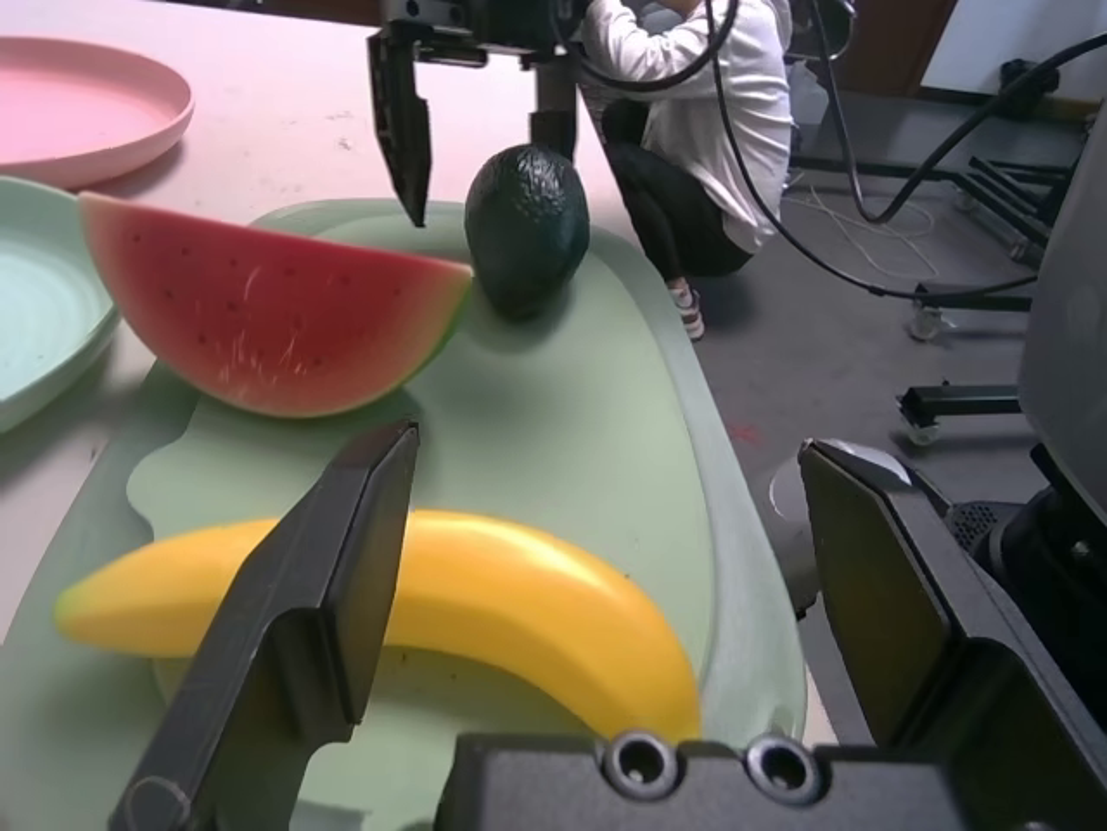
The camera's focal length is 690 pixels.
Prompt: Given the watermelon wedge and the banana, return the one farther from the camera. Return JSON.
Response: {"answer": "watermelon wedge"}

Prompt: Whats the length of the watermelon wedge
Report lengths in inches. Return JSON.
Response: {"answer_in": 4.0}

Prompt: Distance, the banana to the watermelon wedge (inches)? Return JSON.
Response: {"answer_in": 4.1}

